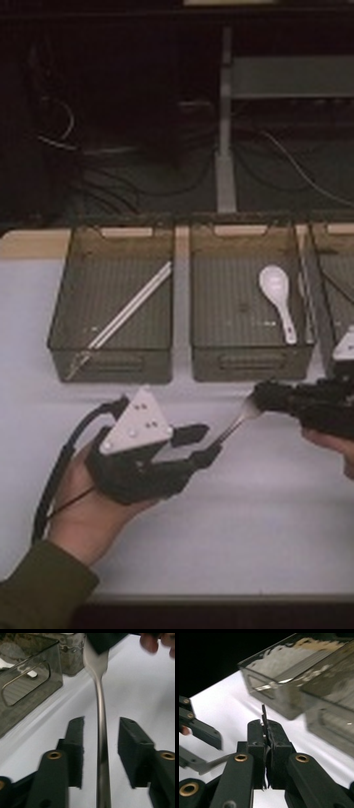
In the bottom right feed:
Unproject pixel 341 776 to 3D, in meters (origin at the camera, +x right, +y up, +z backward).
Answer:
(0.087, -0.065, -0.196)

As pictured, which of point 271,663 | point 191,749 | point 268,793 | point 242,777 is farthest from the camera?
point 271,663

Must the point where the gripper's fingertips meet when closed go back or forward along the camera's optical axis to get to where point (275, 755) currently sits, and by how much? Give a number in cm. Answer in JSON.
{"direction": "back", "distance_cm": 3.8}

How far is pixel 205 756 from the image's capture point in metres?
0.270

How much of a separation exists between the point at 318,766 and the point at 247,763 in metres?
0.028

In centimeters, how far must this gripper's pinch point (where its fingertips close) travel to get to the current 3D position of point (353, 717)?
10.4

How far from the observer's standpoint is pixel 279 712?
0.301 meters

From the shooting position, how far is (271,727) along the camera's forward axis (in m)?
0.093

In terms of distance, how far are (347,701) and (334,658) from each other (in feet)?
0.244

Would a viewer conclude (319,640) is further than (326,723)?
Yes

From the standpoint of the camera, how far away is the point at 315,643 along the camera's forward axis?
442 millimetres

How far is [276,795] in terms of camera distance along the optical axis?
19.6 cm

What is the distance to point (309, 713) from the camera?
0.225m

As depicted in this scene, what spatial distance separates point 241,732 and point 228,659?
498 mm

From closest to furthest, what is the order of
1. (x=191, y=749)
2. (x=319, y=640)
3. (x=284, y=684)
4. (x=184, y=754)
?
1. (x=184, y=754)
2. (x=284, y=684)
3. (x=191, y=749)
4. (x=319, y=640)

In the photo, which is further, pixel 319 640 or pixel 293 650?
pixel 319 640

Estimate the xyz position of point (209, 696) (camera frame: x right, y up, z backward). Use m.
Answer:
(-0.159, 0.067, -0.430)

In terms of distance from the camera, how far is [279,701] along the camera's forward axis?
0.896ft

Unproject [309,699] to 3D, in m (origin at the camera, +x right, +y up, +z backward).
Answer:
(0.053, 0.027, -0.204)

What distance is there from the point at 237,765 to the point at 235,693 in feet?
1.196

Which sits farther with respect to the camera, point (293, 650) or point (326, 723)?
point (293, 650)

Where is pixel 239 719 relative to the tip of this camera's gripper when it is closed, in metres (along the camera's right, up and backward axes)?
(-0.050, 0.009, -0.211)

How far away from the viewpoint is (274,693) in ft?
0.887

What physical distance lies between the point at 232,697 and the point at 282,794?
0.271 meters

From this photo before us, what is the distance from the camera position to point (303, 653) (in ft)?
1.419

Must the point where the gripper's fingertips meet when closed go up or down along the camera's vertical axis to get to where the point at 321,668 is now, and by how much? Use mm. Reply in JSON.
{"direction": "up", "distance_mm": 89}

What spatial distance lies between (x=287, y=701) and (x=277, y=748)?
0.189 m
